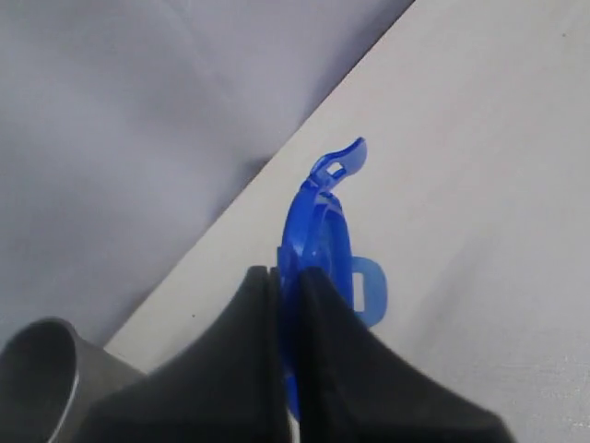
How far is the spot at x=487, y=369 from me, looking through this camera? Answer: approx. 10.3 in
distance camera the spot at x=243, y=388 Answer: approx. 2.5 in
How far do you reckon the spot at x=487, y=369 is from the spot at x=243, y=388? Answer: approx. 9.4 in
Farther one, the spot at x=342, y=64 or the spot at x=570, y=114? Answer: the spot at x=342, y=64
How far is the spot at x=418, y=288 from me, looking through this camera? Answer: approx. 12.2 in
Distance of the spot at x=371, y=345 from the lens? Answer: approx. 3.2 in
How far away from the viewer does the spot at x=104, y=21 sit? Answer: approx. 12.5 in
